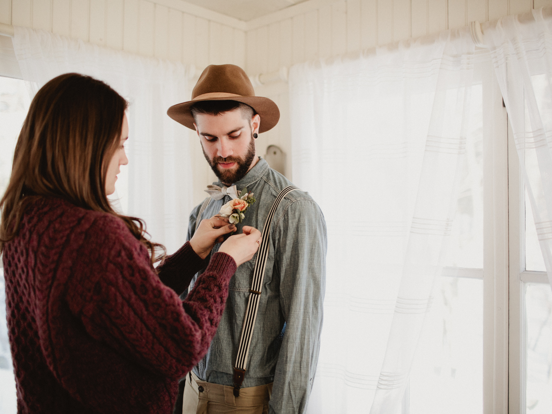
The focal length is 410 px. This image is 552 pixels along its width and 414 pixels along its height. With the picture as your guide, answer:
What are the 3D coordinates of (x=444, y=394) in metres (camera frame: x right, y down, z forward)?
(0.84, 0.93, 2.06)

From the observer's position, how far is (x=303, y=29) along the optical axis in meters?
2.55

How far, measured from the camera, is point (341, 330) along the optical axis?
223 centimetres

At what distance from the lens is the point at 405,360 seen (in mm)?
1907

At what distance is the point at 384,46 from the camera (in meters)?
2.09

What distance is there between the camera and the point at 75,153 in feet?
2.98

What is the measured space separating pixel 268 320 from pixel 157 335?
55cm

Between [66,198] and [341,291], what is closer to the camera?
[66,198]

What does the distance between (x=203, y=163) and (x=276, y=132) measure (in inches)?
21.1

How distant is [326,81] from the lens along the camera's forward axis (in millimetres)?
2319

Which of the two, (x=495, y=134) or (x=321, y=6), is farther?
(x=321, y=6)

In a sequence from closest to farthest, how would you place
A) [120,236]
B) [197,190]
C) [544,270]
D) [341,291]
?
[120,236] → [544,270] → [341,291] → [197,190]

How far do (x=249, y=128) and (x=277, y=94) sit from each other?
129 centimetres

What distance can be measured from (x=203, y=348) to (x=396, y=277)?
1368mm

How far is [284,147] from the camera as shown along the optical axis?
8.91 ft

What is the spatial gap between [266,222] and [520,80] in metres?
1.26

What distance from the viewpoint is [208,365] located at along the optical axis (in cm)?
136

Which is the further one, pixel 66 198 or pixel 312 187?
pixel 312 187

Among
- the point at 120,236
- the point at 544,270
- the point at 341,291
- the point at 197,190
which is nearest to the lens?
the point at 120,236

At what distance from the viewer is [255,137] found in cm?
156

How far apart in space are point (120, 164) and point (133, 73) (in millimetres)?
1406

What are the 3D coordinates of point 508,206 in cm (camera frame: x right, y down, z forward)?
(106, 0, 190)

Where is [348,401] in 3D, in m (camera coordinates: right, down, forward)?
(0.38, 1.02, 2.17)
